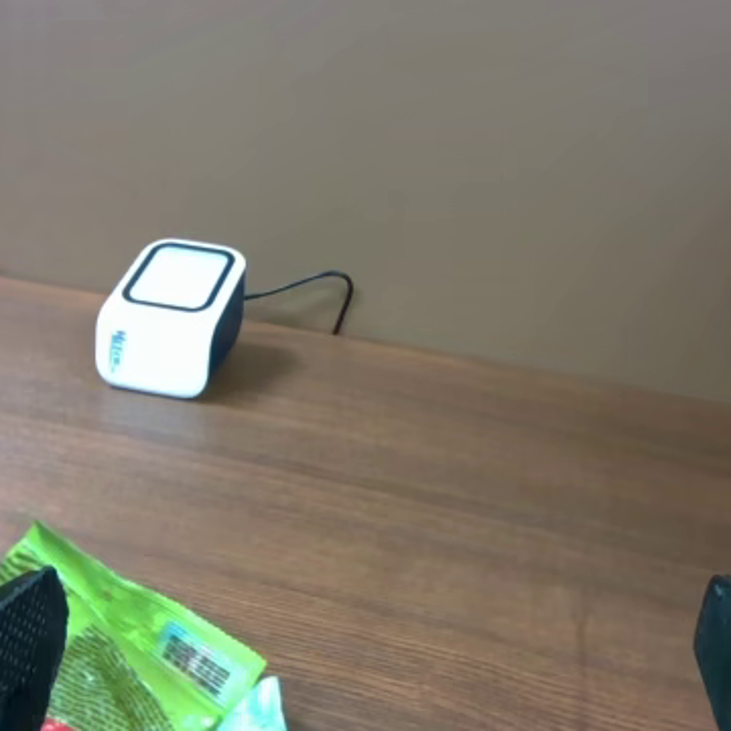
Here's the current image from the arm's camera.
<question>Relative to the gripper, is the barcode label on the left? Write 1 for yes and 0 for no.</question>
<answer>1</answer>
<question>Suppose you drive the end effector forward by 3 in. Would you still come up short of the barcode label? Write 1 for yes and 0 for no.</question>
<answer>1</answer>
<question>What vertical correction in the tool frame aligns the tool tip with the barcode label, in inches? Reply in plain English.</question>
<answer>Roughly 5.7 in down.</answer>
